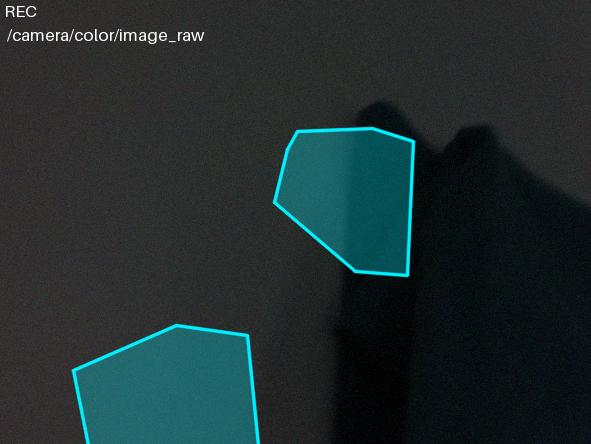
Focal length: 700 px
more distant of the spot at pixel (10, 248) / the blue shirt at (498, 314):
the blue shirt at (498, 314)
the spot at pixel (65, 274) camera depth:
20.6cm
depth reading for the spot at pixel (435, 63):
42.1cm
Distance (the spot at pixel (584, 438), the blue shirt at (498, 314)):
5.8cm
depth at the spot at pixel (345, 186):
30.4cm
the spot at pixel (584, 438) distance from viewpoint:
28.7cm
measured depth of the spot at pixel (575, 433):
28.5cm
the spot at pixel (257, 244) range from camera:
25.6cm
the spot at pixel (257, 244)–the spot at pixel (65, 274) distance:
7.4cm
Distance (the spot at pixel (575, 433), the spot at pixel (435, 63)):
22.7cm
